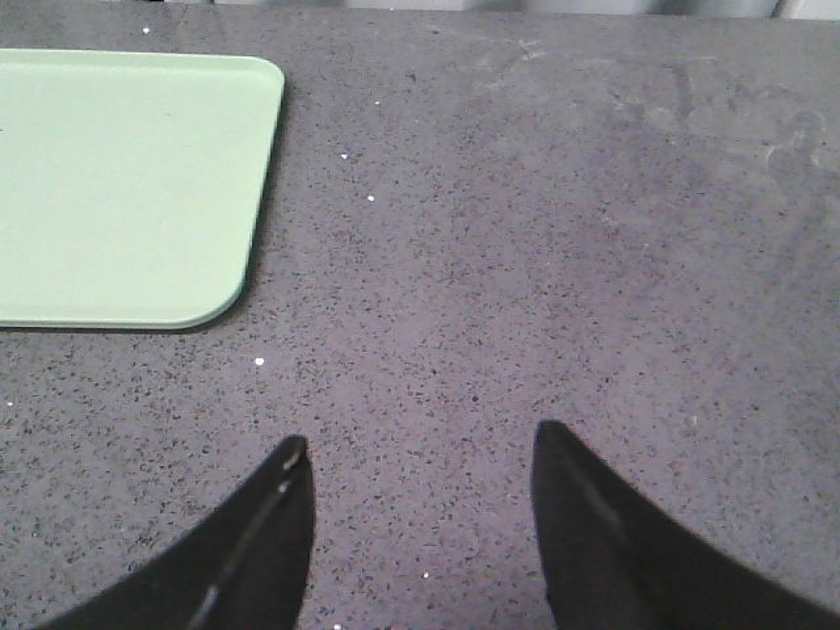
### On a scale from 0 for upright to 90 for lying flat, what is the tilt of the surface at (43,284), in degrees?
about 90 deg

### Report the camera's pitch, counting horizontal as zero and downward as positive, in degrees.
about 52 deg

